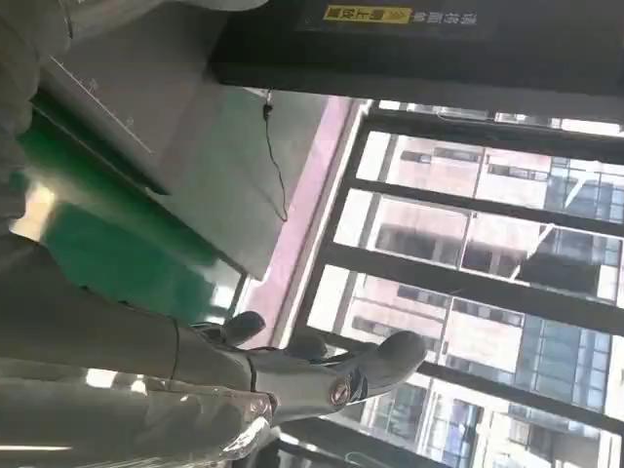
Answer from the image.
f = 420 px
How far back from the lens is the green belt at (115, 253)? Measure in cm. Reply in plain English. The distance from the camera to the green belt at (115, 253) is 49.0 cm.
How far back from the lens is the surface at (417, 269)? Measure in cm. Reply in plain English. The distance from the camera to the surface at (417, 269) is 319.6 cm.
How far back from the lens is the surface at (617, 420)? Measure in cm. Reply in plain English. The distance from the camera to the surface at (617, 420) is 246.8 cm.
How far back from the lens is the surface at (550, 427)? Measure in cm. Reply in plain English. The distance from the camera to the surface at (550, 427) is 254.2 cm.
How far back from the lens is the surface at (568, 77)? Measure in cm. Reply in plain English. The distance from the camera to the surface at (568, 77) is 35.3 cm.
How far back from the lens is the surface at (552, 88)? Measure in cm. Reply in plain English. The distance from the camera to the surface at (552, 88) is 35.6 cm.
